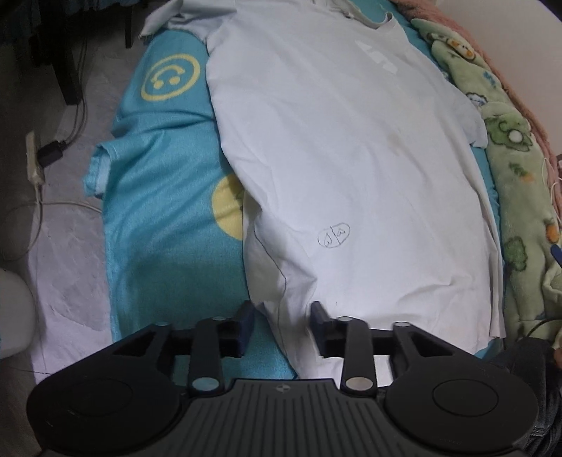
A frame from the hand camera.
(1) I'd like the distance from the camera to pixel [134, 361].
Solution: 6.3 cm
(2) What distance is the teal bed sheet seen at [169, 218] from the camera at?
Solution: 18.3 cm
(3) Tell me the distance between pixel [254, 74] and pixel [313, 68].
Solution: 8.2 cm
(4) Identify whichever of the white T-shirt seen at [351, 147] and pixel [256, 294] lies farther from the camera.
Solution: the white T-shirt seen at [351, 147]
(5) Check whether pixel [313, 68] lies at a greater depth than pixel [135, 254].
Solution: yep
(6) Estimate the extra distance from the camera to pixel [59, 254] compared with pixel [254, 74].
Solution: 21.4 cm
